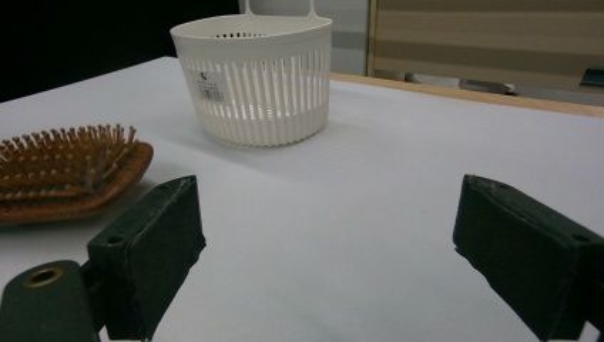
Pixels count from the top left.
Query: Checking: how far is the spot at [108, 80] from my camera right now? Answer in meters.
Result: 0.525 meters or so.
Query: Check whether the distance from the camera to the spot at [301, 126] is below 0.7 meters.
Result: Yes.
Query: dist the spot at [108, 80] to the spot at [205, 104]? Answer in meters.
Result: About 0.347 meters.
Query: In three-dimensional space, how far apart are the spot at [341, 215] and the spot at [348, 318]? Answer in meters.
Result: About 0.074 meters, straight-line.
Query: I'd like the distance from the camera to the spot at [341, 215]. Answer in meters.
Result: Approximately 0.211 meters.
Query: what depth is the spot at [348, 318] at
Answer in meters.
Result: Around 0.149 meters.
Query: If you measured from the camera, would the spot at [509, 234] or the spot at [205, 104] be closer?
Result: The spot at [509, 234] is nearer the lens.
Query: Is it more than 0.42 meters from the camera to the spot at [77, 163]?
Result: No.
